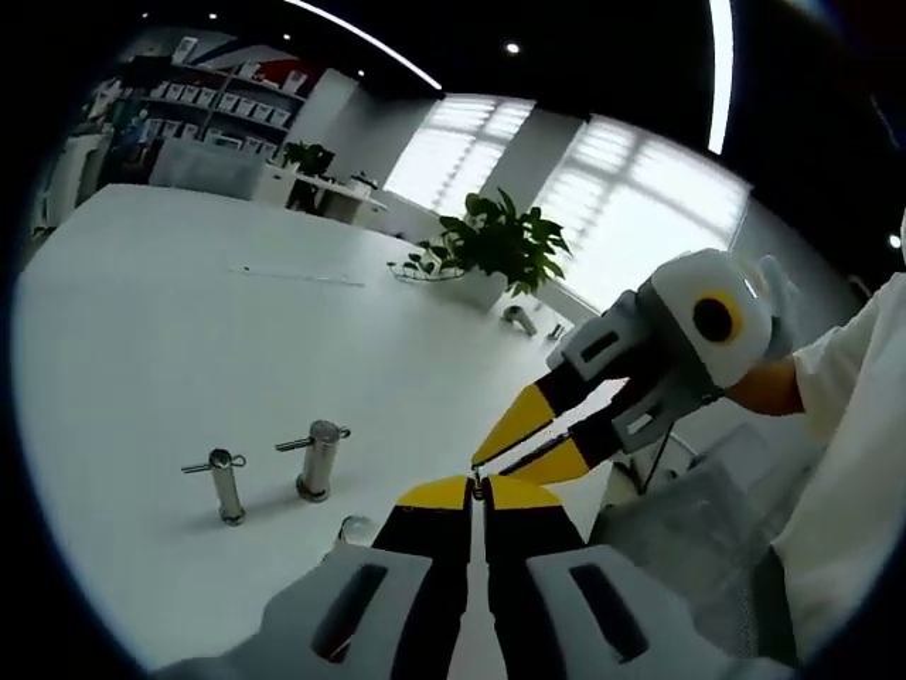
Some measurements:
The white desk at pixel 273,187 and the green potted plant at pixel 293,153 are 63.0 centimetres apart.
